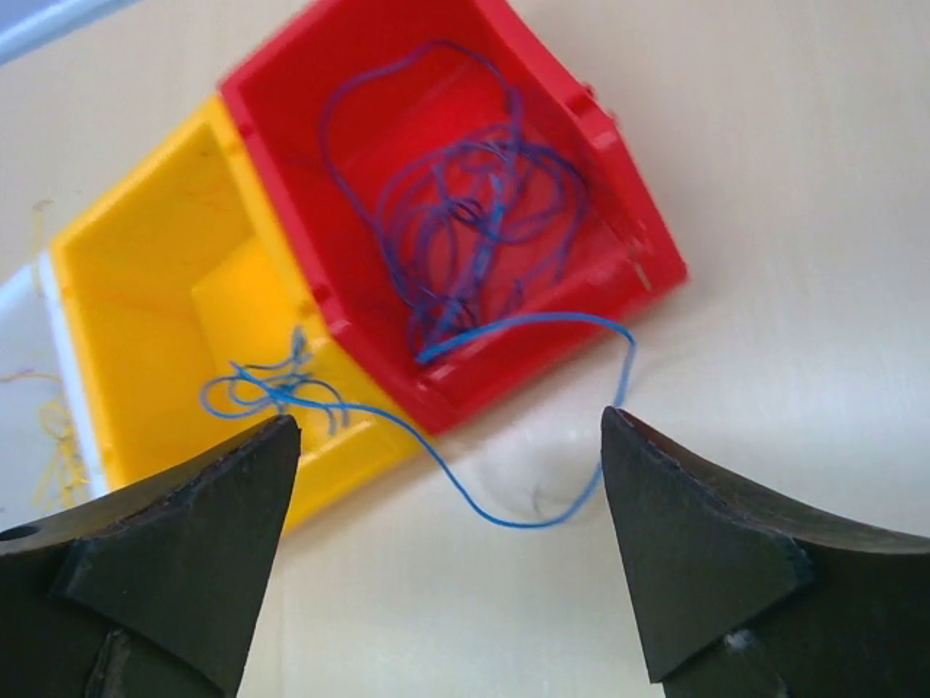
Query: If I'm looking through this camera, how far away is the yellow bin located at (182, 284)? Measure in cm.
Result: 33.4
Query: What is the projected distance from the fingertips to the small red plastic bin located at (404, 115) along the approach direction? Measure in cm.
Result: 21.2
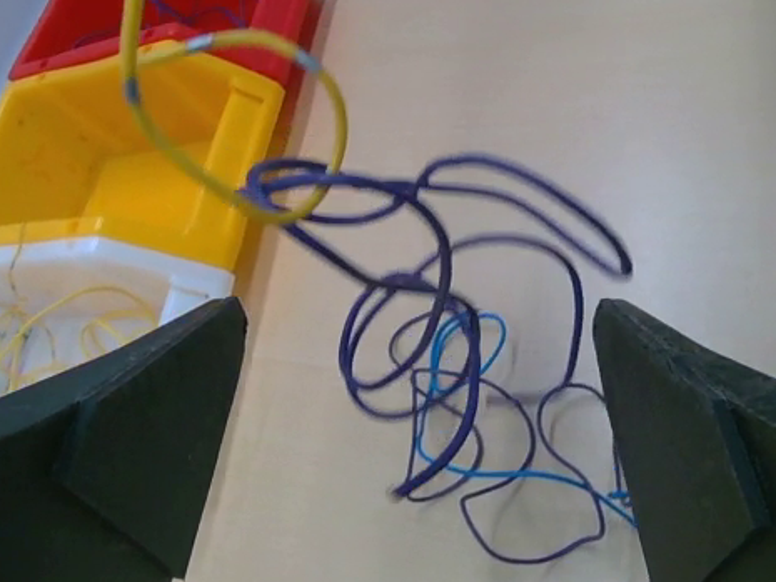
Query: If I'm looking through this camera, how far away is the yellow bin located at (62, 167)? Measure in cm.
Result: 43.2
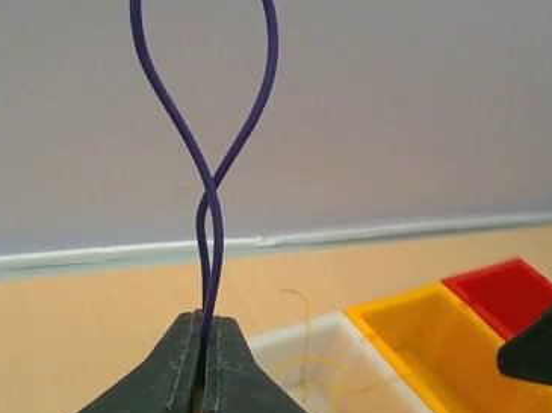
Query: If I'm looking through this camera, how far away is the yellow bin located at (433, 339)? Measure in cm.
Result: 54.7
